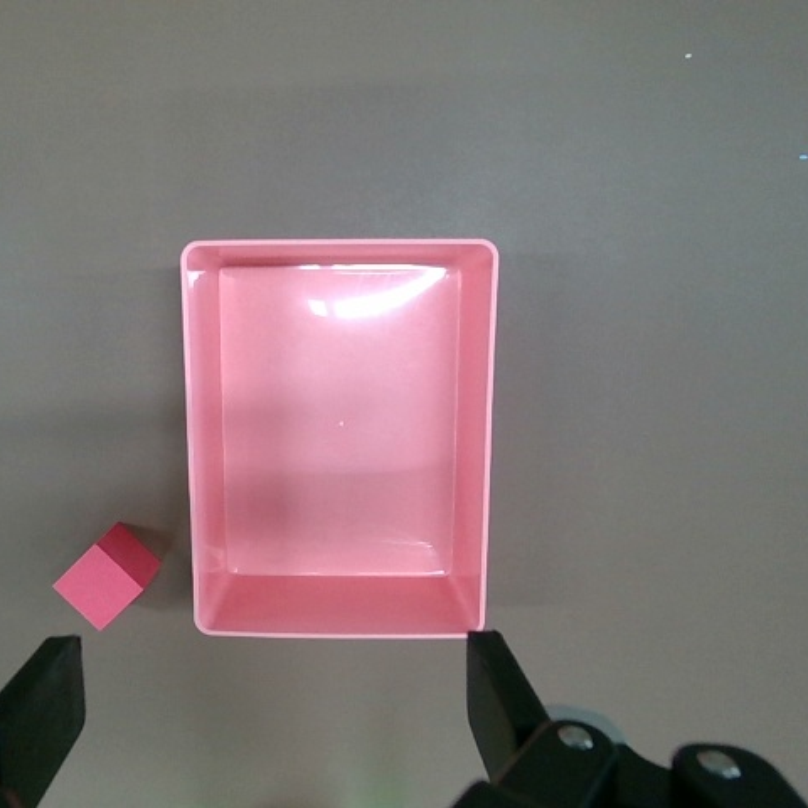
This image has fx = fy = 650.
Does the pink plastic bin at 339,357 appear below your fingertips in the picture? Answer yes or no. no
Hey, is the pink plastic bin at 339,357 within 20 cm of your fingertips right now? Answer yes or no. no
